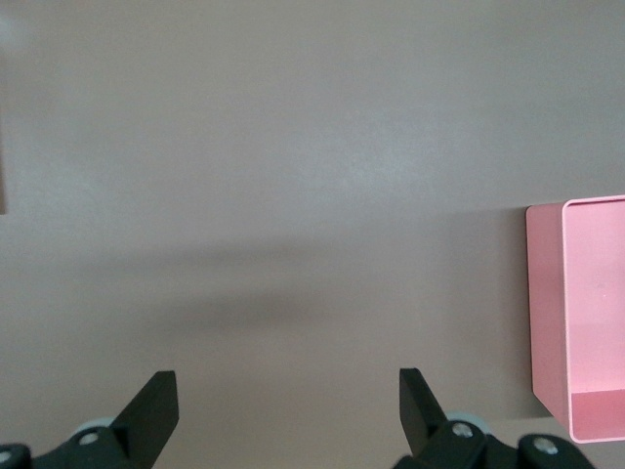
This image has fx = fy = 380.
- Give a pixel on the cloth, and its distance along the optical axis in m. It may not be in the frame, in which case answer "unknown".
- unknown
